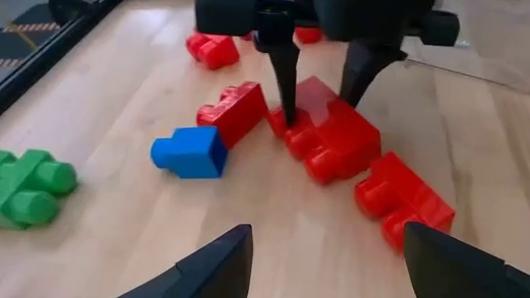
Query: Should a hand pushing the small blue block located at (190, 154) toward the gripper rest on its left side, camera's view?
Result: Yes.
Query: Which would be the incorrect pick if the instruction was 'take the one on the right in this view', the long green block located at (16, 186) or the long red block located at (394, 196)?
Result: The long green block.
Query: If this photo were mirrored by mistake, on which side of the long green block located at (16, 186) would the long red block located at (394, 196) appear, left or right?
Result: Left.
